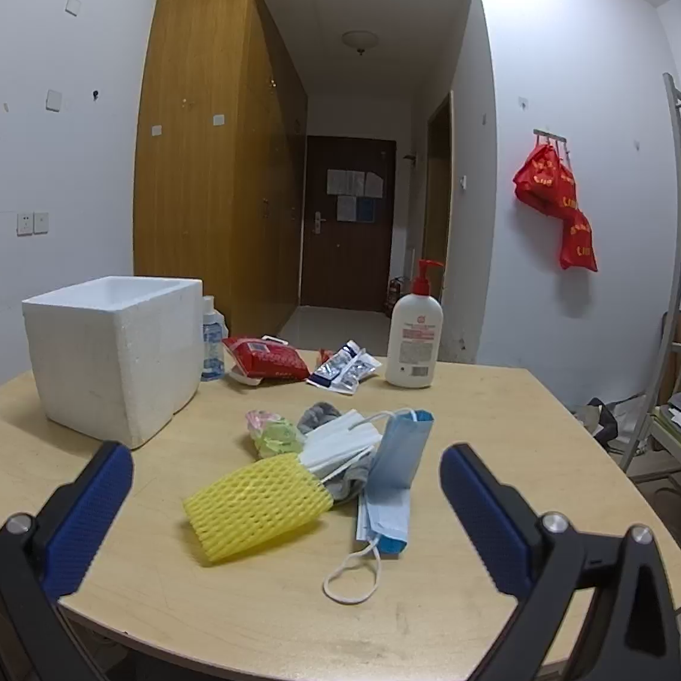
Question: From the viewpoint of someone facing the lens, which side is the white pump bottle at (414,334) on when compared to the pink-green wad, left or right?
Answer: Left.

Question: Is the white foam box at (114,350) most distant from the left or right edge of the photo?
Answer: Right.

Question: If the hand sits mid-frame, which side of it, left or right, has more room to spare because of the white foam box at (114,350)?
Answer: Right.

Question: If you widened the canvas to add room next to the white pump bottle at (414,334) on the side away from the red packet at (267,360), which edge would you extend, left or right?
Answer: Right.

